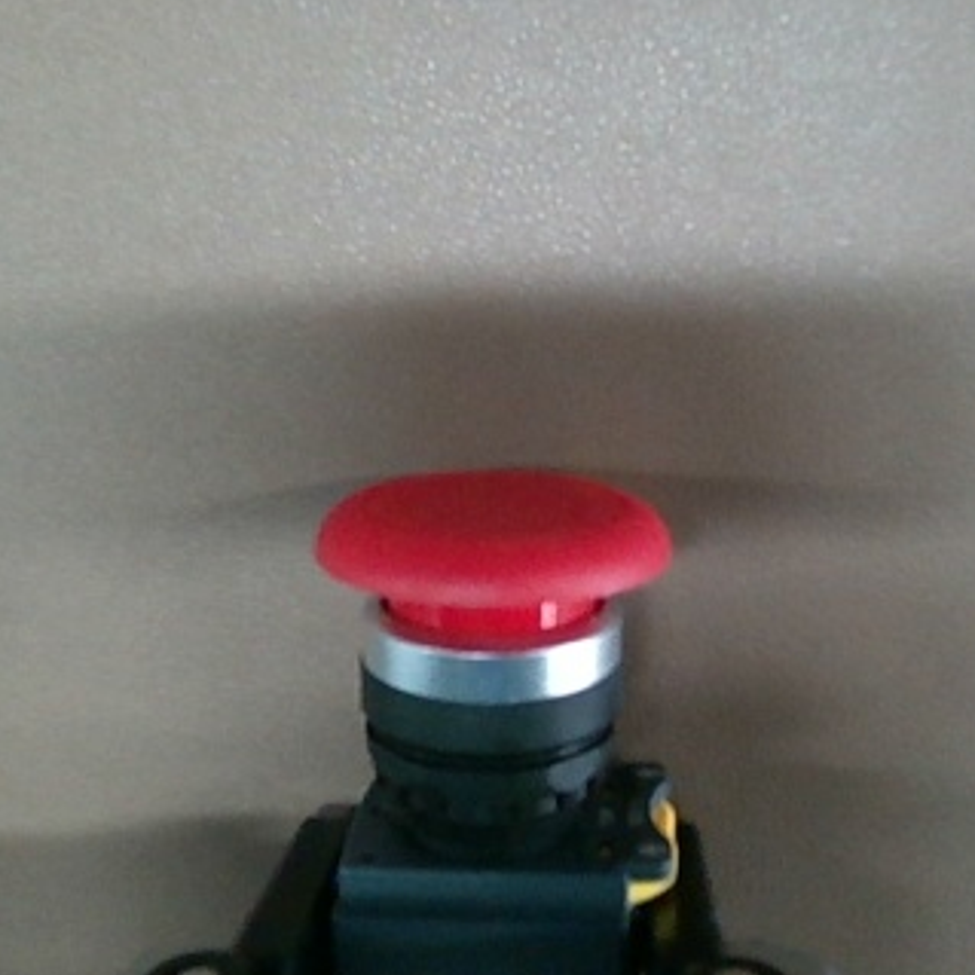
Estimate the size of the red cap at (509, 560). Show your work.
Physical size ≈ 3.9 cm
Opposite edges: (319, 560), (667, 560)
Size in pixels = 667 − 319 = 348 px
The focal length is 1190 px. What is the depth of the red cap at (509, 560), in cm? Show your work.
Distance = focal length × physical size ÷ size in pixels = 1190 × 3.9 ÷ 348 = 13.3 cm
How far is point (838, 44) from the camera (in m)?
0.139
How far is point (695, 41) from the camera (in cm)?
14.0
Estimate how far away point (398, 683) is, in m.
0.129
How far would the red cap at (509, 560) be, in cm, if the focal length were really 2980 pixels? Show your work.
Distance = focal length × physical size ÷ size in pixels = 2980 × 3.9 ÷ 348 = 33.4 cm
